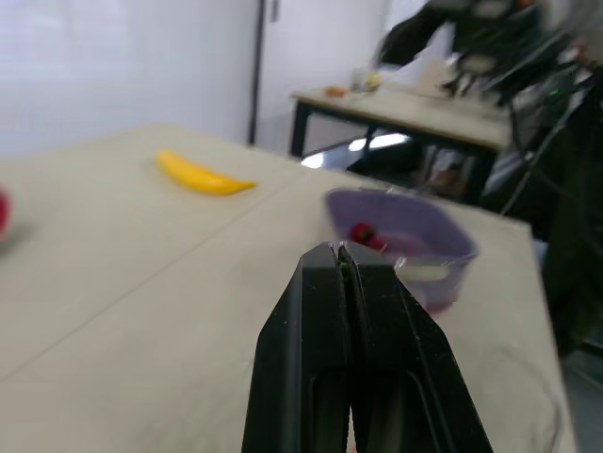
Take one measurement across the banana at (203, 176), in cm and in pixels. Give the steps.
True span ≈ 3.7 cm
Endpoints: (198, 190), (207, 168)
Span in pixels = √((207 - 198)² + (190 - 168)²) = 24 px
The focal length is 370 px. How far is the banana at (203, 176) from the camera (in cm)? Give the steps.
Depth = focal length × true span / span in pixels = 370 × 3.7 / 24 = 57.0 cm
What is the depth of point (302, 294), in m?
0.068
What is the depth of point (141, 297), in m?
0.349
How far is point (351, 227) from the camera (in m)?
0.468
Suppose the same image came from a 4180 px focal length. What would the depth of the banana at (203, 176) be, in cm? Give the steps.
Depth = focal length × true span / span in pixels = 4180 × 3.7 / 24 = 644.4 cm
